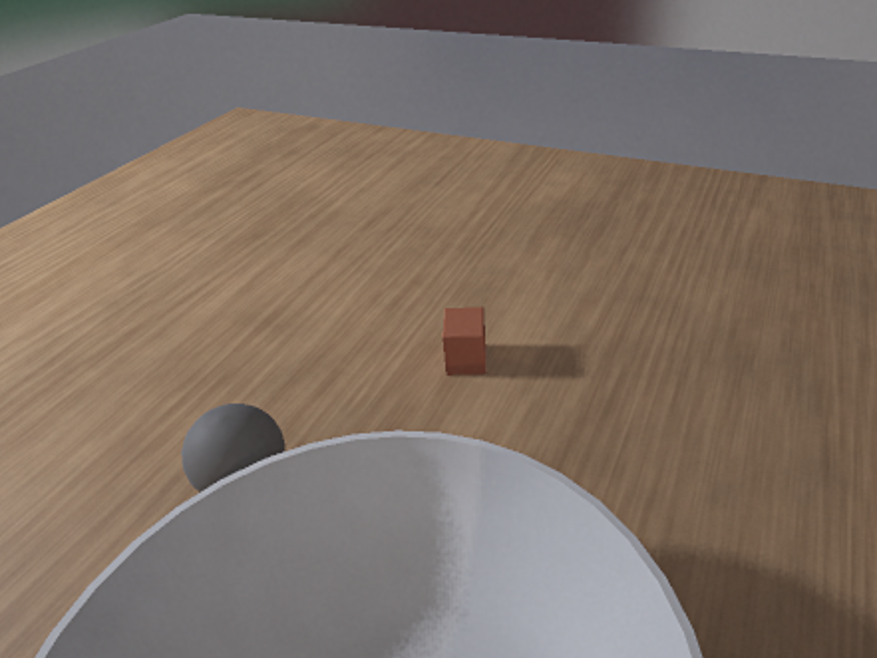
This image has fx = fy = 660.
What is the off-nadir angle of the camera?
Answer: approx. 52°
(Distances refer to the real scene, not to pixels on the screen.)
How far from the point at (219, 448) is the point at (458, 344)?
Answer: approx. 12.6 centimetres
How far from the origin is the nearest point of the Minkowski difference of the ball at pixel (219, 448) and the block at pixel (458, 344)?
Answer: approx. 9.2 centimetres
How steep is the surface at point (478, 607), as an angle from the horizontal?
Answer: approx. 28°
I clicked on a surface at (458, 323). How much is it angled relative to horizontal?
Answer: approx. 0°
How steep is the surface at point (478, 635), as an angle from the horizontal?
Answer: approx. 7°
